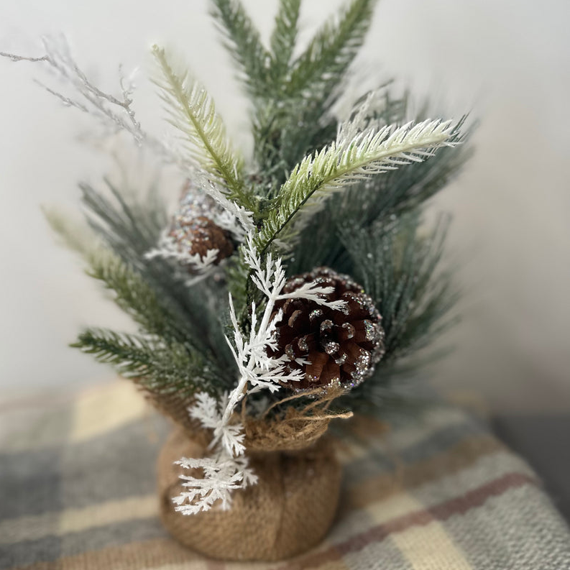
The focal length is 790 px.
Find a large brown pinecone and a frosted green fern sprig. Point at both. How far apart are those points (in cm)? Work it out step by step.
Large brown pinecone: at (330, 333), depth ~ 31.2 cm
Frosted green fern sprig: at (349, 166), depth ~ 27.5 cm
Difference across the image ~ 6.0 cm
Depth difference = 31.2 - 27.5 = 3.7 cm
Total distance = sqrt(difference across the image**2 + depth difference**2) = sqrt(6.0**2 + 3.7**2) = 7.0 cm
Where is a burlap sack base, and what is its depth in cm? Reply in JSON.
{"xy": [263, 428], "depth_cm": 33.2}
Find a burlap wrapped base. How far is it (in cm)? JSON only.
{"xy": [258, 506], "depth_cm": 36.3}
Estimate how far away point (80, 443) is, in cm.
48.8
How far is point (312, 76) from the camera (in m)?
0.352
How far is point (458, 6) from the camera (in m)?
0.502
